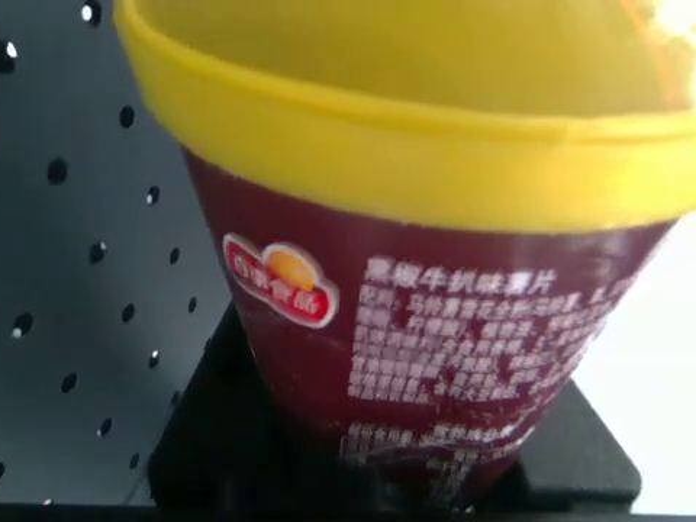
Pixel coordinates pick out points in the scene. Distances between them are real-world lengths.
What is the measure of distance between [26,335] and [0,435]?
0.81 inches

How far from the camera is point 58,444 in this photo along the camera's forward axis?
108mm

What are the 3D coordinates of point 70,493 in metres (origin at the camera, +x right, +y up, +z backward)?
(-0.071, -0.059, -0.116)

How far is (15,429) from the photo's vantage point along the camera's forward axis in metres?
0.095

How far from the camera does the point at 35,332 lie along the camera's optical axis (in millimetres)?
99

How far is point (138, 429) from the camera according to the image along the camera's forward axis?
14.0 cm

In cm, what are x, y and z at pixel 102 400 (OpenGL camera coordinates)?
(-6.5, -3.7, -12.1)

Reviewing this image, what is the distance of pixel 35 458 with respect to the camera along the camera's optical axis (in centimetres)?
10.2

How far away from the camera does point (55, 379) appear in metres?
0.105

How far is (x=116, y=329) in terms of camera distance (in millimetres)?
124

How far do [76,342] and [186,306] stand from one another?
48 millimetres

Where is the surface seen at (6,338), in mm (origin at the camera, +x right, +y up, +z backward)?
(-69, -16, -92)

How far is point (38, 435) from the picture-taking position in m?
0.101

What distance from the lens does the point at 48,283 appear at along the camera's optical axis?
0.334 feet

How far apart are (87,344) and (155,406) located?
0.042 m
